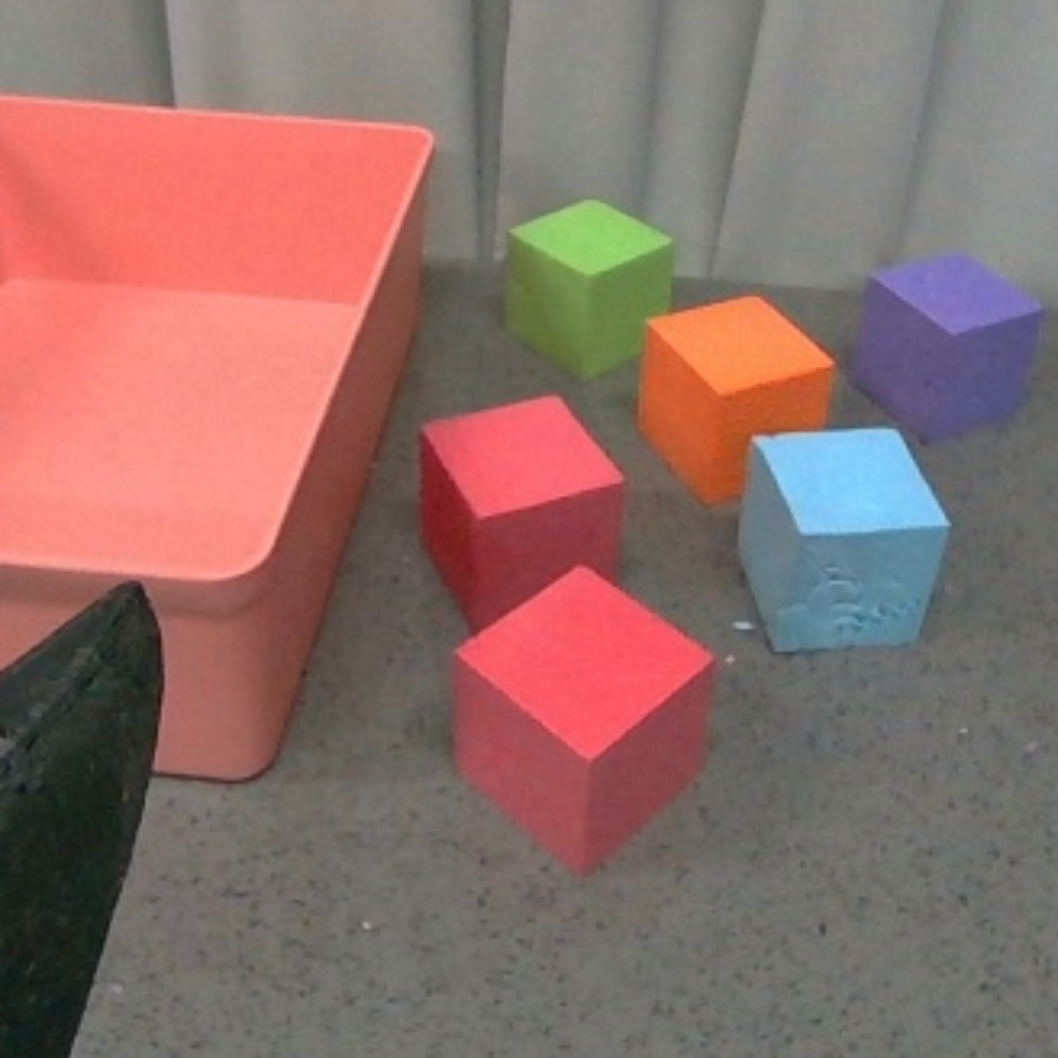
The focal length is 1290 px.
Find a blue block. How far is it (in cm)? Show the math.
Pixel: (840, 540)
Edges: (836, 430), (850, 646)
Apparent size = √((850 - 836)² + (646 - 430)²) = 216 px
Physical size ≈ 8.3 cm
Distance = focal length · physical size / apparent size = 1290 · 8.3 / 216 = 49.6 cm
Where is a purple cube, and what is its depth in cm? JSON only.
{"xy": [946, 333], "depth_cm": 57.7}
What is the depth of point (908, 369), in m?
0.609
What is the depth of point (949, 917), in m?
0.398
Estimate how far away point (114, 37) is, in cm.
68.9
